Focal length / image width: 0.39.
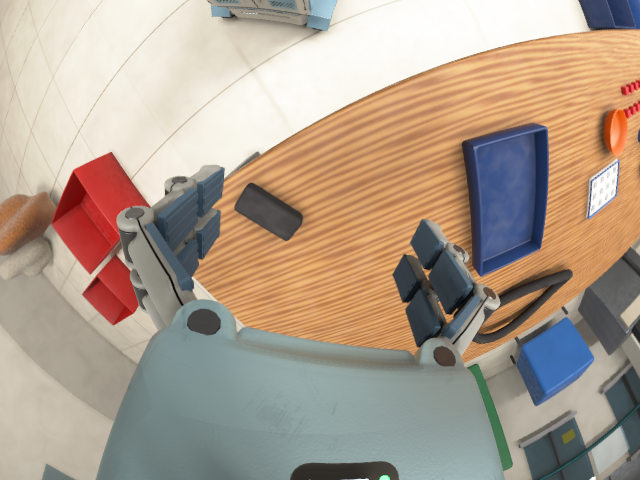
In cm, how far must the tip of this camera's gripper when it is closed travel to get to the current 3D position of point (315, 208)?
34.8

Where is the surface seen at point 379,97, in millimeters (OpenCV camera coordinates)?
(104, -249, 375)

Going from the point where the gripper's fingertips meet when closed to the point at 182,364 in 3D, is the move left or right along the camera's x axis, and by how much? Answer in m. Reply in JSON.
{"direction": "left", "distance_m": 0.024}

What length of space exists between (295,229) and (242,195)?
0.394 ft

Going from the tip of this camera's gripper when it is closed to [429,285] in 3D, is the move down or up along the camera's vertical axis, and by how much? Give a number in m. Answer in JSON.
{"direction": "down", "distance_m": 0.035}

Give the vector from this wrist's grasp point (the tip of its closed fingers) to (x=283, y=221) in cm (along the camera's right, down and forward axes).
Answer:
(-6.8, -2.7, 31.4)

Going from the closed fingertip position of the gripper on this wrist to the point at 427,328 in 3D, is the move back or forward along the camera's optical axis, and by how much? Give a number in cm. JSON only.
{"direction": "back", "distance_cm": 3.6}

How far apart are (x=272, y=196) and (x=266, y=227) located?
0.200 feet

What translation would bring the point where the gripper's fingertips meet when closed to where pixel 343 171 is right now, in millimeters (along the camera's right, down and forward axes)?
(45, -120, 302)

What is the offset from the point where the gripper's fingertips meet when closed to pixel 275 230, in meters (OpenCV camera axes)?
(-0.085, -0.010, 0.324)

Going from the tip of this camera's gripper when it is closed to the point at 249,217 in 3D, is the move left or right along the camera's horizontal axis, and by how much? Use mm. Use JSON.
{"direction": "left", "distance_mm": 134}

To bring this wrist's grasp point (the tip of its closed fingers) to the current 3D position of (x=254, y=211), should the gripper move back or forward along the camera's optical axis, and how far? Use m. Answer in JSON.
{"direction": "forward", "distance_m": 0.302}

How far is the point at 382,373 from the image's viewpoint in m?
0.048

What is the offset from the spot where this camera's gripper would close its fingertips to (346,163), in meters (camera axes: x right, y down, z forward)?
(0.050, -0.134, 0.294)

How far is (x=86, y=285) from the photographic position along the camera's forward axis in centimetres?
178.7

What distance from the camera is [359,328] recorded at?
0.697 m

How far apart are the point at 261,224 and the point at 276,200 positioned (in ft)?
0.179

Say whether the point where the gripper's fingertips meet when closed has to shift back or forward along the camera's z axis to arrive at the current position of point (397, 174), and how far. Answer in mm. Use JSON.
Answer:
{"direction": "forward", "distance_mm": 303}

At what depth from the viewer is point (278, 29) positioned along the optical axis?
855mm

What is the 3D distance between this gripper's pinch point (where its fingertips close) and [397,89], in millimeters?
363
